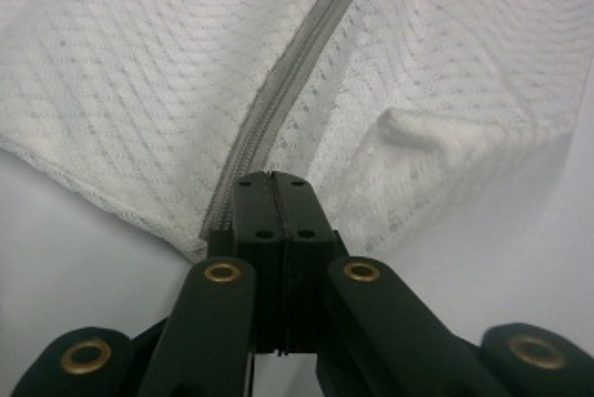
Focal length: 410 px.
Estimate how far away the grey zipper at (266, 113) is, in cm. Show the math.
Physical size ≈ 1.1 cm
Edges: (251, 105), (283, 122)
Size in pixels = √((283 − 251)² + (122 − 105)²) = 36 px
Depth = focal length × physical size / size in pixels = 410 × 1.1 / 36 = 12.5 cm
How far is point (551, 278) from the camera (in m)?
0.11
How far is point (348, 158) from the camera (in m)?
0.12
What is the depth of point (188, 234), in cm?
10.4
